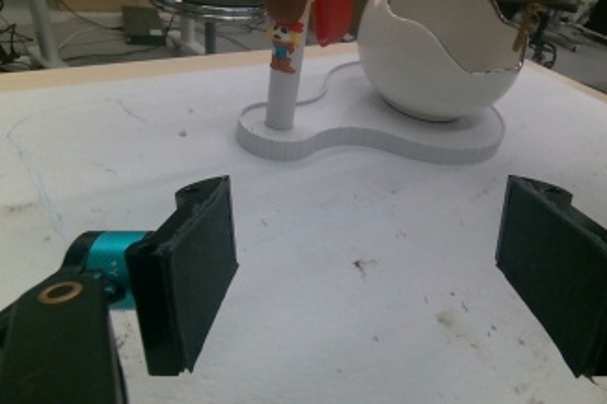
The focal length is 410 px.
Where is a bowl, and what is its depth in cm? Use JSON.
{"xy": [440, 60], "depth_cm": 28.2}
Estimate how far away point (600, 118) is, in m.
0.47
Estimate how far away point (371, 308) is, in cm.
19.6
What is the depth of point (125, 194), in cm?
22.3
